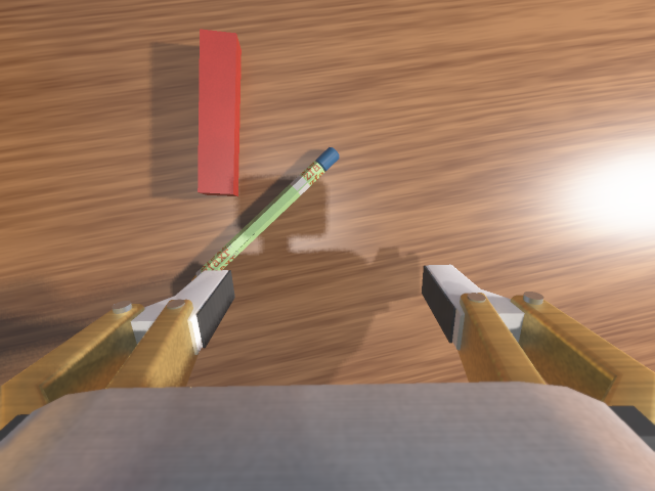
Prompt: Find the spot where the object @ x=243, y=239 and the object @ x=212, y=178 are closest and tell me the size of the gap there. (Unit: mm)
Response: 13

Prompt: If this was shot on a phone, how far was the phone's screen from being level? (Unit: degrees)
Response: 8

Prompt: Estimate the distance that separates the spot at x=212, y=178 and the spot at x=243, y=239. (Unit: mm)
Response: 32

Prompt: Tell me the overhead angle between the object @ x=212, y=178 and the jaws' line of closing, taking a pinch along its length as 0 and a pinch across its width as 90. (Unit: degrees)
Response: 86

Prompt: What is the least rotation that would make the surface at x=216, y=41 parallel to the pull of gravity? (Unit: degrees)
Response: 90

